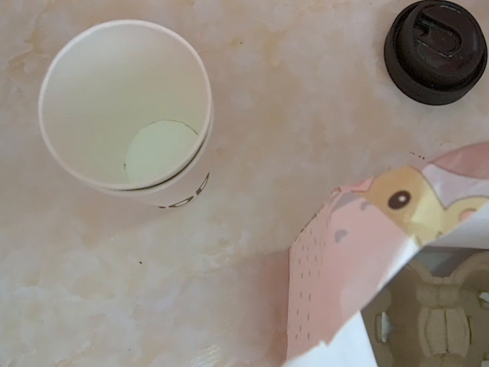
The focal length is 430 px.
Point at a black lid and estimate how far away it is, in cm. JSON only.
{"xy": [434, 39], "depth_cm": 36.7}
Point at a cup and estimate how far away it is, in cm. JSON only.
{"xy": [126, 94], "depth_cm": 28.3}
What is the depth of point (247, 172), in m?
0.351
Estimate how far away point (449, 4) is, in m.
0.374
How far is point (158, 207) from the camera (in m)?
0.336
